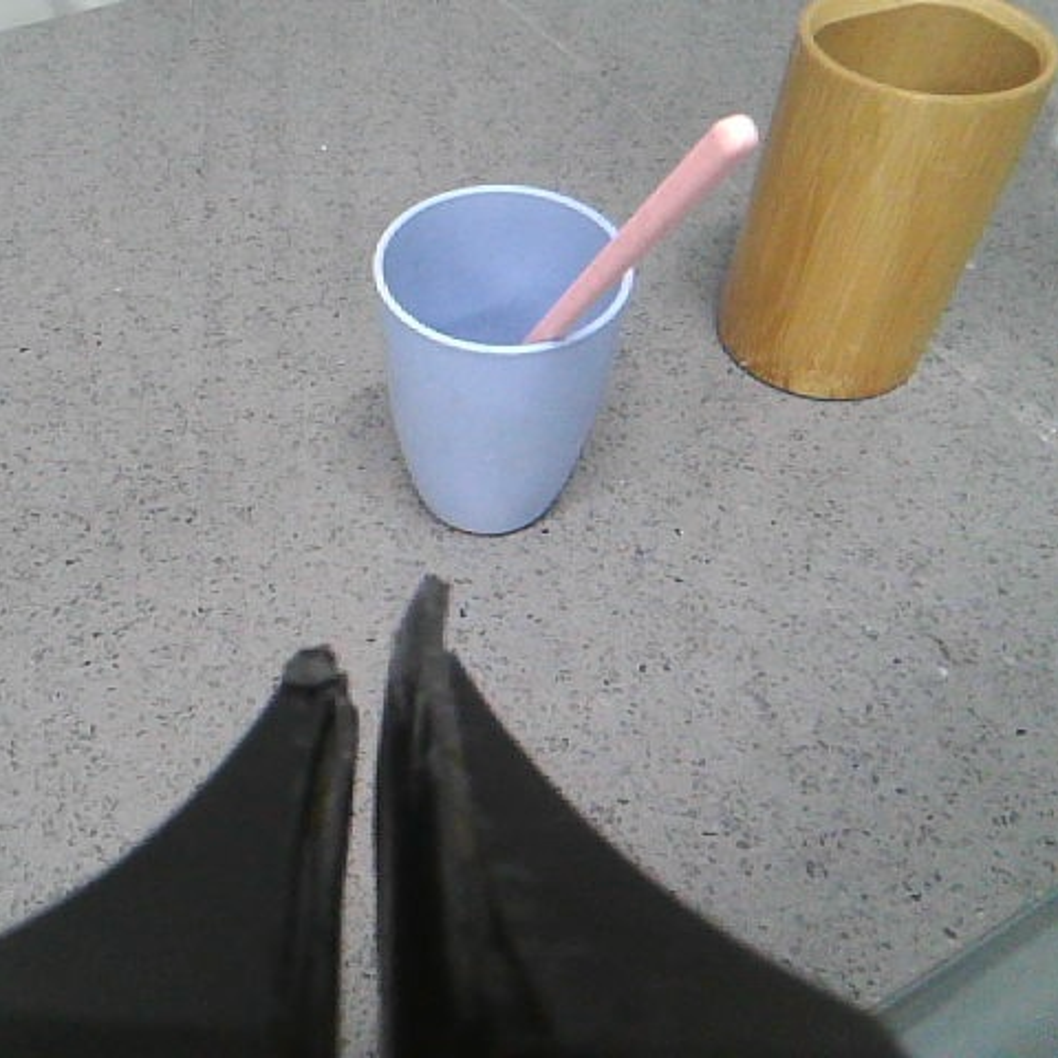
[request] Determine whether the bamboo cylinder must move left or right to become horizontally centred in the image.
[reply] left
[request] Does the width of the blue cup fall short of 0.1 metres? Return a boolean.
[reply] true
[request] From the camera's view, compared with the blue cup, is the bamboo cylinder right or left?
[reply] right
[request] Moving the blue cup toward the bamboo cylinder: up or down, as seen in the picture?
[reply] up
